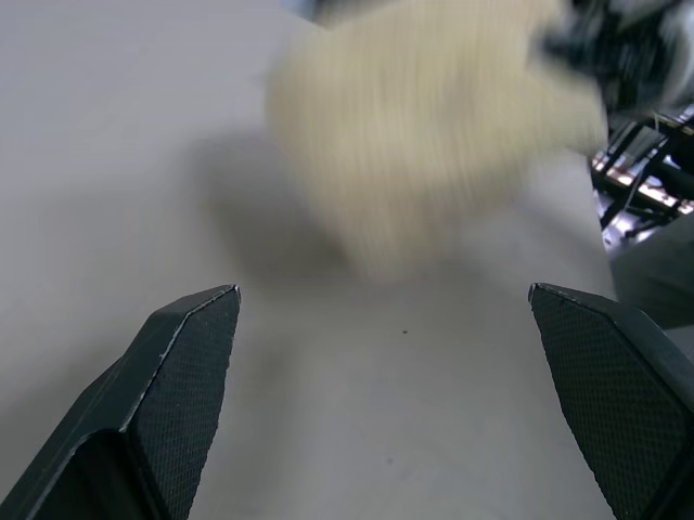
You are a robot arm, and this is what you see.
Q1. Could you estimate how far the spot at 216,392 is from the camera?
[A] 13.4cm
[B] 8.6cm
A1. [B] 8.6cm

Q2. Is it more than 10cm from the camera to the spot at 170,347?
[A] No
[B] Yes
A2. [A] No

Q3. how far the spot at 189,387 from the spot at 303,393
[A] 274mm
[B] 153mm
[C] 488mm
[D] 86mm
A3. [D] 86mm

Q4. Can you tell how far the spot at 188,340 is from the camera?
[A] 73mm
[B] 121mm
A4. [A] 73mm

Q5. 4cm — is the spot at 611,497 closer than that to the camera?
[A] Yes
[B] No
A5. [B] No

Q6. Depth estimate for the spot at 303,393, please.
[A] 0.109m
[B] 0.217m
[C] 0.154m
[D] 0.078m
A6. [C] 0.154m

